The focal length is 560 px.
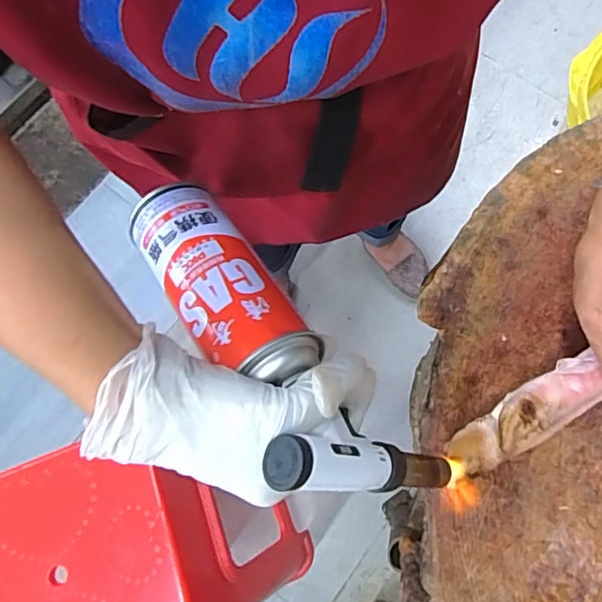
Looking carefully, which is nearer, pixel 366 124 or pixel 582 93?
pixel 366 124

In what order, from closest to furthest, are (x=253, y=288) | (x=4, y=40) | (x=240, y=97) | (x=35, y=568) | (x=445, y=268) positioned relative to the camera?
(x=4, y=40) → (x=240, y=97) → (x=253, y=288) → (x=445, y=268) → (x=35, y=568)

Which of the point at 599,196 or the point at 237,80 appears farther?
the point at 599,196

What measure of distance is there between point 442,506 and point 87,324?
13.13 inches

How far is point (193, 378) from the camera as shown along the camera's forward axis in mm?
309

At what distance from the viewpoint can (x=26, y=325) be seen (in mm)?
284

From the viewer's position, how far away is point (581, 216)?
1.658ft

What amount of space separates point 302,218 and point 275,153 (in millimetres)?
194

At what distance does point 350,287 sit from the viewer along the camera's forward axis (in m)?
1.351

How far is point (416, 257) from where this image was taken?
1272 mm

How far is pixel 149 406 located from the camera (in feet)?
0.975

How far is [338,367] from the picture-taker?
1.109ft

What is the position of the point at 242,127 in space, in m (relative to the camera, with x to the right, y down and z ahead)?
(-0.039, -0.123, 0.393)

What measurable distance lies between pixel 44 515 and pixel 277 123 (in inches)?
26.65

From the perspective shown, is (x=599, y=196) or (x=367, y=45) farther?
(x=599, y=196)

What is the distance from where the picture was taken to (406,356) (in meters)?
1.253

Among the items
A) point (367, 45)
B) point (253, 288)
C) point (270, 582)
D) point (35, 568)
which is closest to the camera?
point (367, 45)

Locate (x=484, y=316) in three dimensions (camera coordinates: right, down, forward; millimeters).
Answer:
(173, 13, 502)

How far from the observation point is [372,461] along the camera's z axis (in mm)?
349

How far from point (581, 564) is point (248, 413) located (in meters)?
0.359

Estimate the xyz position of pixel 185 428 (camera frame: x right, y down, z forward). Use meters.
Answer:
(-0.054, 0.061, 0.299)

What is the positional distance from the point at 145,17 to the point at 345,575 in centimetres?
124.3

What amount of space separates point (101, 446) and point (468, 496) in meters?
0.284
